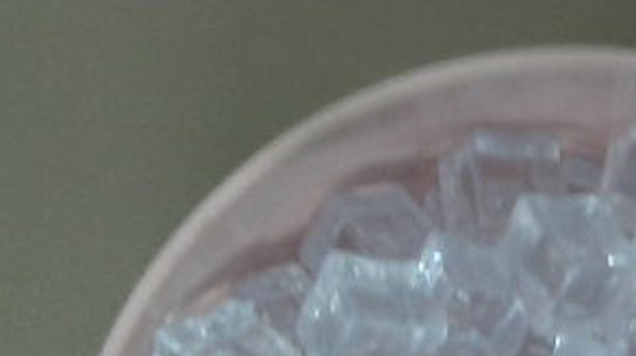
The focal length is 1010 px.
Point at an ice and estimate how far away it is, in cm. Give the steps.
Position in the image: (502, 163)
Edges: (439, 184), (561, 184)
Apparent size = 561 - 439 = 122 px
True size ≈ 2.8 cm
Distance from the camera = focal length * true size / apparent size = 1010 * 2.8 / 122 = 23.2 cm
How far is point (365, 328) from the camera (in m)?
0.219
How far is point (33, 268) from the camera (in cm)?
30.1
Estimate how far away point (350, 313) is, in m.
0.218
